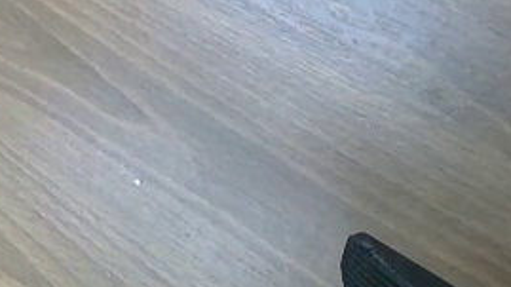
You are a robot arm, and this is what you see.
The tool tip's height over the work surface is 3.3 in.
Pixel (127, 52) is 0.0 in above the work surface.
